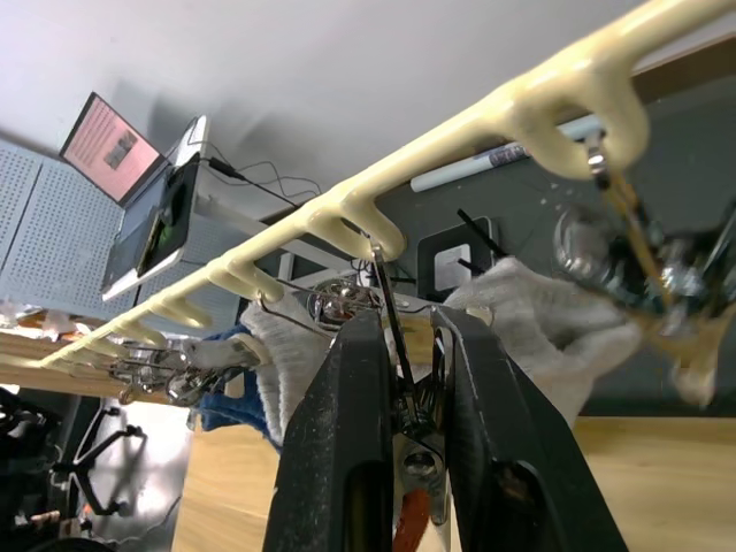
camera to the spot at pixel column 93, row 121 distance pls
Looks like 1086 millimeters.
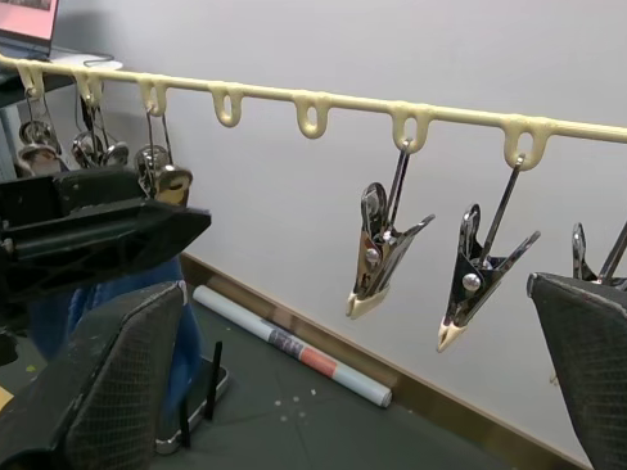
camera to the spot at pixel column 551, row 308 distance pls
Looks like 98 millimeters.
